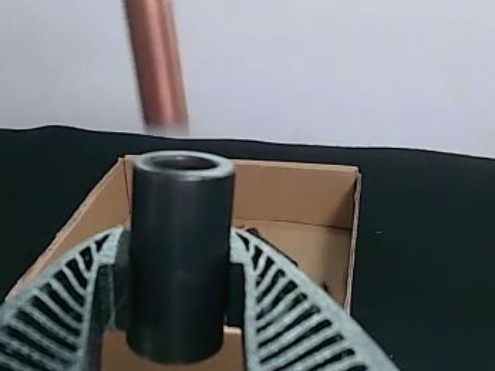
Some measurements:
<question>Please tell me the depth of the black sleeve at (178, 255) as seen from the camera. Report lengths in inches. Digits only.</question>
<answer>4.5</answer>
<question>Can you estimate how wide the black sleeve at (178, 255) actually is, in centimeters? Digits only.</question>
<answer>2.1</answer>
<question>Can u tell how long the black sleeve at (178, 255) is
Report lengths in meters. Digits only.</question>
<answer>0.040</answer>
